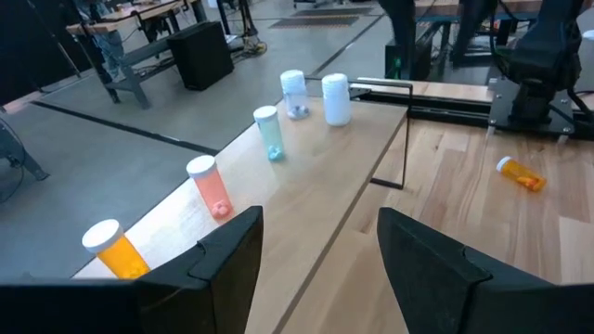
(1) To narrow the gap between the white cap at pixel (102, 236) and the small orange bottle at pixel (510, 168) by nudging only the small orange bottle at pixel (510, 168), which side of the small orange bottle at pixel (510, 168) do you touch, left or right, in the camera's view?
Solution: right
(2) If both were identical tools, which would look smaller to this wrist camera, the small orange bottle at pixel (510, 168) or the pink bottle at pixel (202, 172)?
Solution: the small orange bottle
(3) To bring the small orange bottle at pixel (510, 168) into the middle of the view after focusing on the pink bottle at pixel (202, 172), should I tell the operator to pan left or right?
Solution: right
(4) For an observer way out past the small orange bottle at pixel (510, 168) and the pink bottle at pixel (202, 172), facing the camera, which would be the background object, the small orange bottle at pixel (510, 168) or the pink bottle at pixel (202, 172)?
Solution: the pink bottle
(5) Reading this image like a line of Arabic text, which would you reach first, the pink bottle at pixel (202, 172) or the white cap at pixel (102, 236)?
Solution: the pink bottle
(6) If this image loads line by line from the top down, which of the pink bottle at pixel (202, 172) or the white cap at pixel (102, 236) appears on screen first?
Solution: the pink bottle
